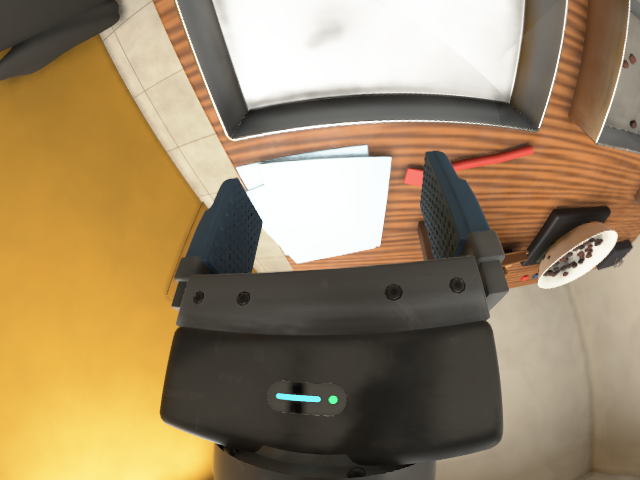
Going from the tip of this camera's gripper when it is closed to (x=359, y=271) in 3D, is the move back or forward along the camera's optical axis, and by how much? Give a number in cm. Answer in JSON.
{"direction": "back", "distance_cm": 6.1}

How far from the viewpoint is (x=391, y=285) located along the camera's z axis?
6.3 centimetres

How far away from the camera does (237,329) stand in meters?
0.06

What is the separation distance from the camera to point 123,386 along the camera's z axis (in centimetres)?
73.4

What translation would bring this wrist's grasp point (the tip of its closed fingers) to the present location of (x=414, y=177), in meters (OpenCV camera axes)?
(0.162, -0.085, 0.282)

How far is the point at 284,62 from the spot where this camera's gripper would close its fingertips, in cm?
25.8

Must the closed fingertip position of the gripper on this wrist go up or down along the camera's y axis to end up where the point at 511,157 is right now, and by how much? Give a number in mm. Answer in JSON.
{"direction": "up", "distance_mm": 124}

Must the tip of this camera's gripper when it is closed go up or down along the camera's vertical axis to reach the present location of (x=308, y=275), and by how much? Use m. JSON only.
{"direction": "down", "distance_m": 0.037}

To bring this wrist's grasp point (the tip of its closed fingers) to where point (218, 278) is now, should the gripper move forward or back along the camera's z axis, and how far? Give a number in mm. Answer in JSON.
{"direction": "back", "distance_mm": 52}

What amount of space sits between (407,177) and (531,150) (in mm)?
259

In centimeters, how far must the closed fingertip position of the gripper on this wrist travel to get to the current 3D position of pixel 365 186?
32.8

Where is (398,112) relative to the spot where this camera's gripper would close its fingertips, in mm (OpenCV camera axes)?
(88, -128, 134)

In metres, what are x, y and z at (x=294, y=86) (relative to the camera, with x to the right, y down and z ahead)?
(-0.036, -0.215, 0.298)

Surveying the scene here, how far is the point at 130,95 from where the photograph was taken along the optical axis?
87.4cm

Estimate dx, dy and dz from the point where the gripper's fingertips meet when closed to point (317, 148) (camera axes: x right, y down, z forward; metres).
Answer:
(-0.011, -0.126, 0.265)

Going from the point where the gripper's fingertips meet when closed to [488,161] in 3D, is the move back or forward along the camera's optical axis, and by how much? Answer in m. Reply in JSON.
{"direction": "forward", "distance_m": 0.229}

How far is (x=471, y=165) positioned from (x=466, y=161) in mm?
12

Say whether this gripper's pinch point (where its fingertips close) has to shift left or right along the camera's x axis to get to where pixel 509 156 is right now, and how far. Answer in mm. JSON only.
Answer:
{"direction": "right", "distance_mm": 338}

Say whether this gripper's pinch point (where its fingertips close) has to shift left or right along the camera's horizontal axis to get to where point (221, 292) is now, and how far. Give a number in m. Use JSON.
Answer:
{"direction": "left", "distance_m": 0.038}
